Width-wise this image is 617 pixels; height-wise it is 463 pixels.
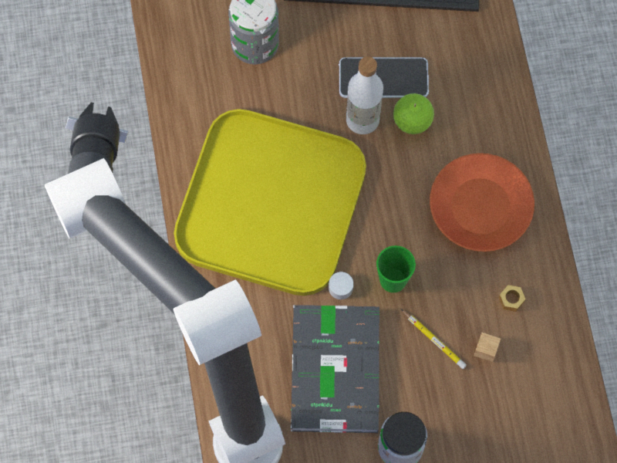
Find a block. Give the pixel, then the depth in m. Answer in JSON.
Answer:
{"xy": [487, 346], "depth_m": 2.923}

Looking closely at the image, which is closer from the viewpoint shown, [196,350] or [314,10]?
[196,350]

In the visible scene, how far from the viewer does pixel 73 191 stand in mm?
2544

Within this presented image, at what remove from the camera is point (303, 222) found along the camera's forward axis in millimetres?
3030

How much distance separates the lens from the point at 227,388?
8.412 ft

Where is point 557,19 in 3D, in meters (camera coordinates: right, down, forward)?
(0.602, -0.511, 4.169)

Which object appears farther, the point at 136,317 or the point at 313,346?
the point at 136,317

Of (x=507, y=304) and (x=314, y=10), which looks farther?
(x=314, y=10)

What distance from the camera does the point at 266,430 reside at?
9.102 feet

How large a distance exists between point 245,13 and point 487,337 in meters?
0.698

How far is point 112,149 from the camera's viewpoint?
2.667 meters

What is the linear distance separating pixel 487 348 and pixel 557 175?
1.194m

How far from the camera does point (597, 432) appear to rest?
9.557 feet

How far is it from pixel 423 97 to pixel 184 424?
1133 mm

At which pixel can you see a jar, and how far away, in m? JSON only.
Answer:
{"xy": [402, 438], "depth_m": 2.794}

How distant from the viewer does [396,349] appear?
2.958 metres

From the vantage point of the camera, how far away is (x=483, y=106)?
310.9cm

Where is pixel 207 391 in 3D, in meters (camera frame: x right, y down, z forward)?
(-0.172, 0.271, 2.931)

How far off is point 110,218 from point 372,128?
0.704 m
